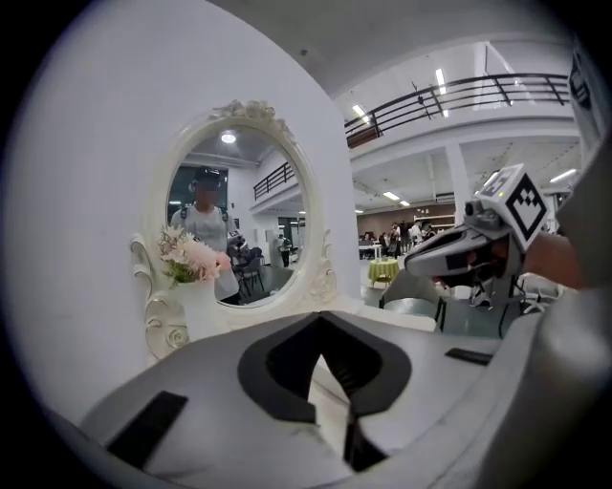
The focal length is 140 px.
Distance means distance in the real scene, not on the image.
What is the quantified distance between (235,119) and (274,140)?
0.154 meters

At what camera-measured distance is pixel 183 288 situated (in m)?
0.194

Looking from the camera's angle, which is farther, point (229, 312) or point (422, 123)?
point (422, 123)

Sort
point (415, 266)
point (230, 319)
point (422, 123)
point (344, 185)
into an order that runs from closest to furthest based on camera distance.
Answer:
point (415, 266), point (230, 319), point (344, 185), point (422, 123)

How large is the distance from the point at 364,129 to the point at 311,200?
302.4 centimetres

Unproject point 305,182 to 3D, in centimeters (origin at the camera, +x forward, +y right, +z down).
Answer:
(53.6, -3.5, -22.2)

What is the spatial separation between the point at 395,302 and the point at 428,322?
26.21 inches

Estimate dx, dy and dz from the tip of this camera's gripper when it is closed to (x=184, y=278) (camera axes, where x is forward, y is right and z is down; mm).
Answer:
(82, -230, 12)

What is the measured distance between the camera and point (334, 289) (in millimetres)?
609

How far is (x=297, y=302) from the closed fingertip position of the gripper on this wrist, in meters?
0.404

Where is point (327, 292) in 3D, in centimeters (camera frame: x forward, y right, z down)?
(58.0, 5.4, 22.1)

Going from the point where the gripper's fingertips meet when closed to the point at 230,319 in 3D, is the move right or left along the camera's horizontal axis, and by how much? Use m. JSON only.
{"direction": "left", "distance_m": 0.221}

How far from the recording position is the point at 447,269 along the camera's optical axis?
0.423 ft

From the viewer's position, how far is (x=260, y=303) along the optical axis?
419 millimetres

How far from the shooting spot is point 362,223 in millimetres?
5062

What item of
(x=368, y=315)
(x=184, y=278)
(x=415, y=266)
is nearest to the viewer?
(x=415, y=266)

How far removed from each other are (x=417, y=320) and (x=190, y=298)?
74.3cm

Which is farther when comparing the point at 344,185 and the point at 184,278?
the point at 344,185

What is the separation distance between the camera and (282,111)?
444 mm

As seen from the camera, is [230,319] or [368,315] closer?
[230,319]

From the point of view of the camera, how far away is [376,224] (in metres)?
4.904

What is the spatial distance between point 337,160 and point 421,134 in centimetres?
209.7

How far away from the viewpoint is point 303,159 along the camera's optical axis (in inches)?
19.59

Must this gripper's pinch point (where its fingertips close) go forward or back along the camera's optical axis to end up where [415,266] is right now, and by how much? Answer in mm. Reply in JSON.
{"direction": "forward", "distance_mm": 49}

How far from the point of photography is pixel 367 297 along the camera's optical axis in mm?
2527

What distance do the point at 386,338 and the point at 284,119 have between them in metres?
0.600

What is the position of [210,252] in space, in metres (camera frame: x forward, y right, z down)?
(0.239, -0.197, 0.024)
